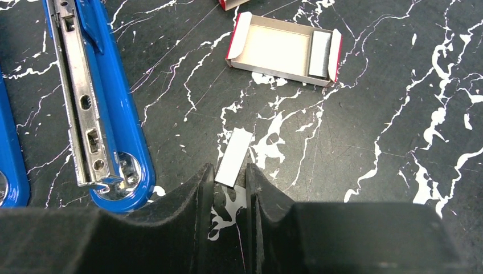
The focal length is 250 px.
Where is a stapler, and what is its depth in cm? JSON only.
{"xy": [114, 171], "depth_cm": 12.5}
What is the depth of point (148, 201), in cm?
14.9
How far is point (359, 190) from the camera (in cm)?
15.3
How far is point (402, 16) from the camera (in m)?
0.187
